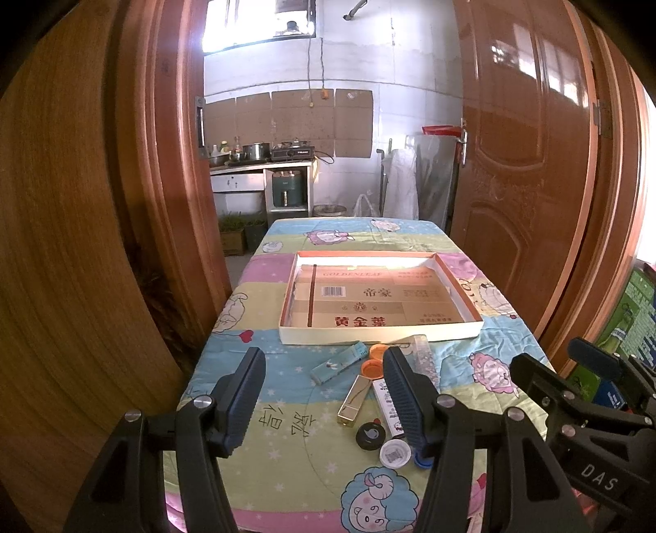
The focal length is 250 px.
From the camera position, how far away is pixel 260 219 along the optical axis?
2.012 metres

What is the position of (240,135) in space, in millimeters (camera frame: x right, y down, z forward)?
(-769, -1369, 1902)

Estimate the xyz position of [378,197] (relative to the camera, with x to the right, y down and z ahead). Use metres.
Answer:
(0.489, -0.828, 2.196)

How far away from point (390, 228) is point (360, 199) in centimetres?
84.3

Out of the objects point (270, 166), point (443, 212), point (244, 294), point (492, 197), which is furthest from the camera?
point (270, 166)

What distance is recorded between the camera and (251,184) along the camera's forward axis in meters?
1.701

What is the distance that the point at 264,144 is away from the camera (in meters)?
1.681

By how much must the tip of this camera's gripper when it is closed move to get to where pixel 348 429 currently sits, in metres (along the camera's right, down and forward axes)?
(0.024, 0.115, 0.103)

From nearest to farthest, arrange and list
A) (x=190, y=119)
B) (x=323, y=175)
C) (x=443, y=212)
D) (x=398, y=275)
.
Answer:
(x=190, y=119) → (x=398, y=275) → (x=443, y=212) → (x=323, y=175)

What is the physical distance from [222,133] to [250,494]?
251.5cm

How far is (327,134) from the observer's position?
75.48 inches

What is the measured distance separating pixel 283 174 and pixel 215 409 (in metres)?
1.933

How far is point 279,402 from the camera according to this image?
0.260 metres

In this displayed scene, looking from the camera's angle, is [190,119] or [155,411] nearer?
[155,411]

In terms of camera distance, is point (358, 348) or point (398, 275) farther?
point (398, 275)

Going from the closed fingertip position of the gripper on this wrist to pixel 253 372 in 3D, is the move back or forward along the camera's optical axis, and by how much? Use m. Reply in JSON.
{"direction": "back", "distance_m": 0.034}

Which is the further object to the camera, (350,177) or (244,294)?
(350,177)

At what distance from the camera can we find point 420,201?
1738mm

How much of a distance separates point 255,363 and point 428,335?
0.290 m

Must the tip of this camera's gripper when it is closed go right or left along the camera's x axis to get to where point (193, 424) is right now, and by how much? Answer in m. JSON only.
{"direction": "left", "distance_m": 0.040}

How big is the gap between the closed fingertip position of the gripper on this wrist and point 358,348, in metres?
0.204

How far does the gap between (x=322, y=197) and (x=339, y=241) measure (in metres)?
1.713

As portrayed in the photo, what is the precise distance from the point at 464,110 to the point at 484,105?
0.214 metres

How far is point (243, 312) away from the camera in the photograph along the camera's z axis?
393 mm

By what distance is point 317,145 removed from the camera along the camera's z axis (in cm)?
197.2

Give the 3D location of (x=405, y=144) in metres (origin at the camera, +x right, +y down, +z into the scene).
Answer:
(0.731, -1.296, 1.947)

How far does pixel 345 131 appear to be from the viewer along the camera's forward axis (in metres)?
1.905
